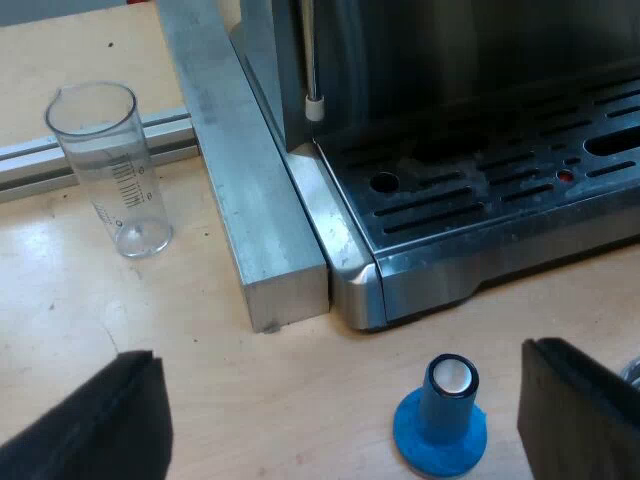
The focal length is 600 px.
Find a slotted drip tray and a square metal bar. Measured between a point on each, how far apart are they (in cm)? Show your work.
Slotted drip tray: pixel (480, 205), depth ≈ 37.8 cm
Square metal bar: pixel (251, 200), depth ≈ 39.3 cm
Offset in the image plane ≈ 14.5 cm
Depth offset = 39.3 - 37.8 = 1.5 cm
Straight-line distance = √(offset in the image plane² + depth offset²) = √(14.5² + 1.5²) = 14.6 cm
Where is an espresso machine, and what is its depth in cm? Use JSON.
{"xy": [470, 120], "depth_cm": 43.2}
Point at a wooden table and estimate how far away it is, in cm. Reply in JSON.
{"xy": [60, 301], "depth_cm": 40.9}
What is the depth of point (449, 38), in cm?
40.1
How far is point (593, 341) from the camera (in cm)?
37.7
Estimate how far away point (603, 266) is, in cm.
41.5
